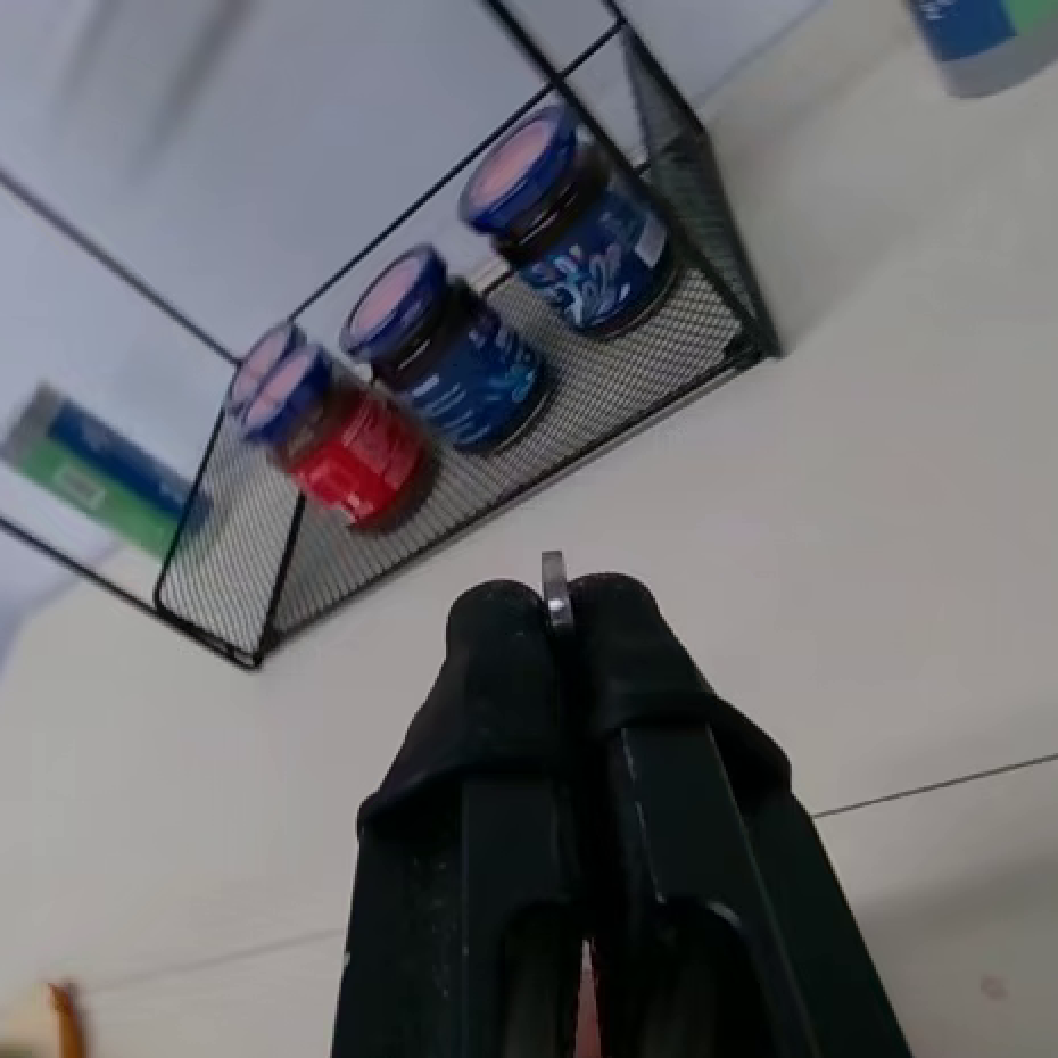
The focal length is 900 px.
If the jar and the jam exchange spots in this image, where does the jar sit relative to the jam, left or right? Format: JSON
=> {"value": "left"}
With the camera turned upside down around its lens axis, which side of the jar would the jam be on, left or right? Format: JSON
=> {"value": "right"}
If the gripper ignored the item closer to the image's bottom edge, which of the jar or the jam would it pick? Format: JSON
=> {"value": "the jar"}
